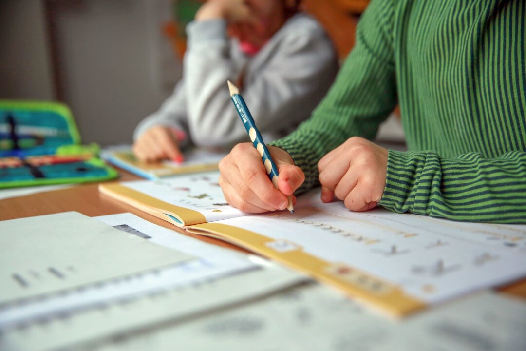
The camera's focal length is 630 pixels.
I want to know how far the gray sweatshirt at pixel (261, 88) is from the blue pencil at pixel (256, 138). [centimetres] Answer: Roughly 45.7 centimetres in a straight line.
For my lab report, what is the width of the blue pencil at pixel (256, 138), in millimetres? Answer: Approximately 10 millimetres.
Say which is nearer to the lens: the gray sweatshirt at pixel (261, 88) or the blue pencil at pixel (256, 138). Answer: The blue pencil, by the look of it.
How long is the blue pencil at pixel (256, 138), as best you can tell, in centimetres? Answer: Maybe 14.1 centimetres.
